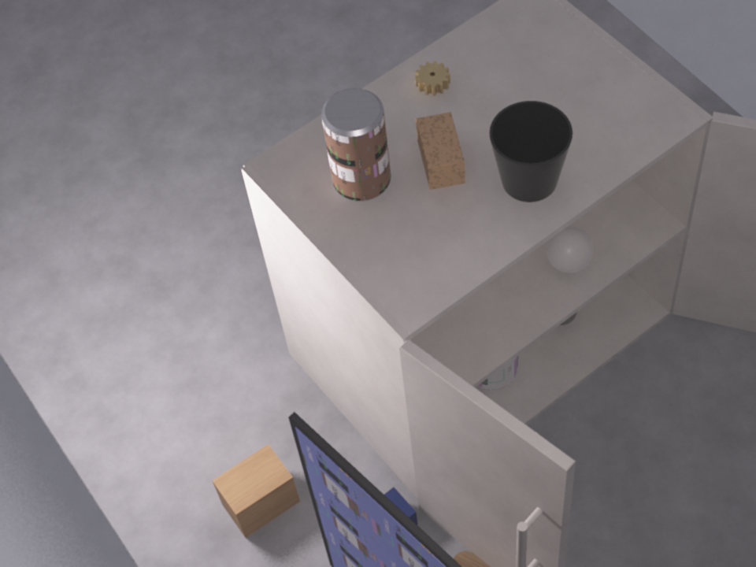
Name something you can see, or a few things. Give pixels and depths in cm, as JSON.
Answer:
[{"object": "cup", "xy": [530, 143], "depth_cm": 152.0}, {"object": "block", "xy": [257, 491], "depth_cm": 172.4}]

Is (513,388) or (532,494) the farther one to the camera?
(513,388)

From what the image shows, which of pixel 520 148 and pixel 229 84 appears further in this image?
pixel 229 84

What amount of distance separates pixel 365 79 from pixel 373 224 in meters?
0.725

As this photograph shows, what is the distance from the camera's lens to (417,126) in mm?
1527

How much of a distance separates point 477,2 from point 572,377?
0.722 m

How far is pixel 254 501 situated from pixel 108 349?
0.370m

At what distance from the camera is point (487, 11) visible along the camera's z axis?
1.667m

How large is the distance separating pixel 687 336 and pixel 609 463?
0.225 meters

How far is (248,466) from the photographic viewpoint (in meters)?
1.743

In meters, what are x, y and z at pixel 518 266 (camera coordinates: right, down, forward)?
(0.176, -0.021, 1.709)

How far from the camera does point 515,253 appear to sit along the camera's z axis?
147.2cm

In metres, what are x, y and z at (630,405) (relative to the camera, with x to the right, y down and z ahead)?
(0.339, 0.164, 1.833)

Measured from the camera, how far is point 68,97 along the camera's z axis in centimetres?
221.0

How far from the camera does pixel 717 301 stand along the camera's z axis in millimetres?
1842

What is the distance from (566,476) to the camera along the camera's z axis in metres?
1.341

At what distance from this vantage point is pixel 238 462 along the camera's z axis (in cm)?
183.1

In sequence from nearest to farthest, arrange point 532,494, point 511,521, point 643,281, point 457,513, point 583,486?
point 532,494 < point 511,521 < point 457,513 < point 583,486 < point 643,281
